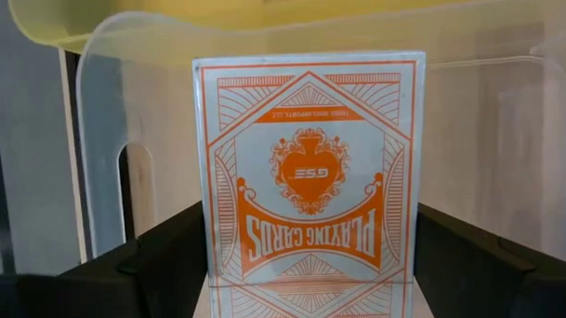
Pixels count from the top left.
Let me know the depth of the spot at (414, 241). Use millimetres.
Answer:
That's 92 millimetres.
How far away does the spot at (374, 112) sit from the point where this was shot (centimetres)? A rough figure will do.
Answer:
It's 9 centimetres away.
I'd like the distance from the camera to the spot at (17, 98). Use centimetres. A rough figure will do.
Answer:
Roughly 21 centimetres from the viewpoint.
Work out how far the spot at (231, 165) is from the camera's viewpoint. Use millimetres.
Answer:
90 millimetres, roughly.
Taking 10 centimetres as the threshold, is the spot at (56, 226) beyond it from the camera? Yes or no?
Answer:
yes
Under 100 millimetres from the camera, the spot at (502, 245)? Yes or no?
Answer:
yes
